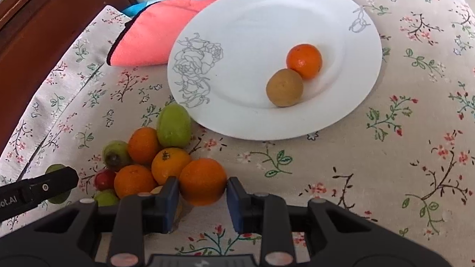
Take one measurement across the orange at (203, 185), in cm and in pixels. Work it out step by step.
Actual span ≈ 2.6 cm
Endpoints: (198, 158), (208, 205)
Span in the image = √((208 − 198)² + (205 − 158)²) = 48 px
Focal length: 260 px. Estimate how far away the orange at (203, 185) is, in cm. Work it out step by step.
Distance = focal length × actual span / span in the image = 260 × 2.6 / 48 = 14.1 cm
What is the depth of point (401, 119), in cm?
15.6
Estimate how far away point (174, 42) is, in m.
0.292
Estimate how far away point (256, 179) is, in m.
0.175
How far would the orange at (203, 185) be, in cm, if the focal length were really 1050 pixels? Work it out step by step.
Distance = focal length × actual span / span in the image = 1050 × 2.6 / 48 = 56.9 cm
